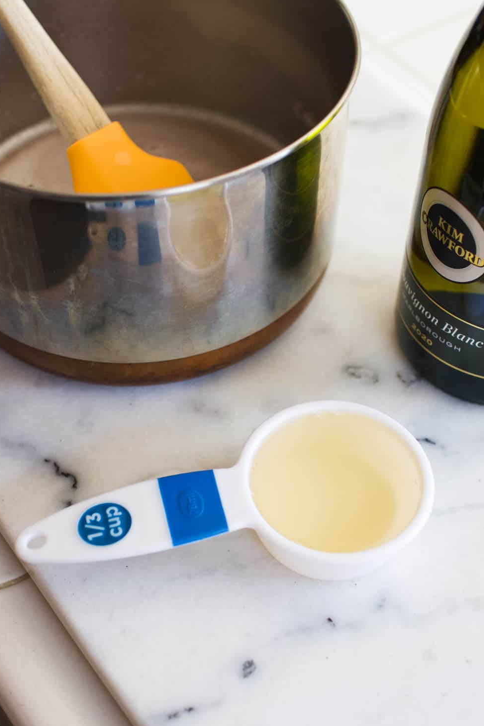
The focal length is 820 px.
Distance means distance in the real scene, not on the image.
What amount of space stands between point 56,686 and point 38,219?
0.71ft

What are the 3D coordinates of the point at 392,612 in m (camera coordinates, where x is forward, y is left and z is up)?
(0.40, -0.07, -0.12)

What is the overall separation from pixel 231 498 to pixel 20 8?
31 cm

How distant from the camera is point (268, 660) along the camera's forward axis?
38 cm

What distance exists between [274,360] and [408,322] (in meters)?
0.08

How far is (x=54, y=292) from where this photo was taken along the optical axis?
1.33ft

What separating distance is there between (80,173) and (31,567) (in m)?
0.23

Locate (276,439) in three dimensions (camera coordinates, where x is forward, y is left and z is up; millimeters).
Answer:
(429, -18, -40)

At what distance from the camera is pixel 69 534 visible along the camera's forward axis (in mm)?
387

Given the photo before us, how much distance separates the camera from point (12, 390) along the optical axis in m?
0.48

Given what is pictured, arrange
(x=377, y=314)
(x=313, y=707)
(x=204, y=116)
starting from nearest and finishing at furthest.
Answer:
1. (x=313, y=707)
2. (x=377, y=314)
3. (x=204, y=116)

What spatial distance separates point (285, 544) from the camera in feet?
1.25

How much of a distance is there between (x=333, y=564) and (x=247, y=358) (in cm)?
16

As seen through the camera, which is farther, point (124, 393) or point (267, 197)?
point (124, 393)

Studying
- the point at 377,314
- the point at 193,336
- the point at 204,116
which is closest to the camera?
the point at 193,336

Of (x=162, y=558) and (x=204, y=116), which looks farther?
(x=204, y=116)

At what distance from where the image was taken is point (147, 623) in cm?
39

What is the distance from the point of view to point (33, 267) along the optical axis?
40 cm

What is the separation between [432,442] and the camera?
46 centimetres

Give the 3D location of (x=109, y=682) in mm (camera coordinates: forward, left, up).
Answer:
(371, 60, -145)

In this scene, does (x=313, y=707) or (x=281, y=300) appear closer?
(x=313, y=707)

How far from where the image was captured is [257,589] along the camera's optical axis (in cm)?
40

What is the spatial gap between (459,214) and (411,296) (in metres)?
0.07
